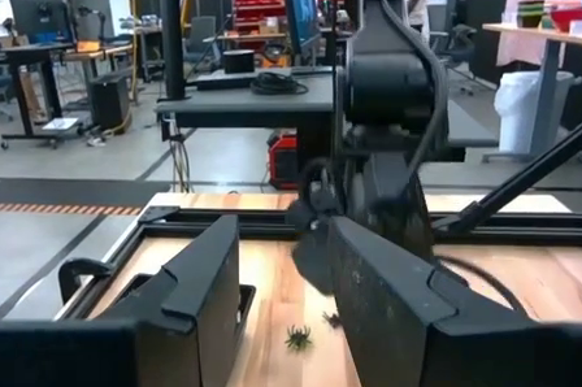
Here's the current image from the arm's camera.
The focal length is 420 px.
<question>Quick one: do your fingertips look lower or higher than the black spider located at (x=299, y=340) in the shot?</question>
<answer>higher</answer>
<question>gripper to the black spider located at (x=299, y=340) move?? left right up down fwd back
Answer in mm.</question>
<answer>right: 48 mm, down: 295 mm, forward: 278 mm</answer>
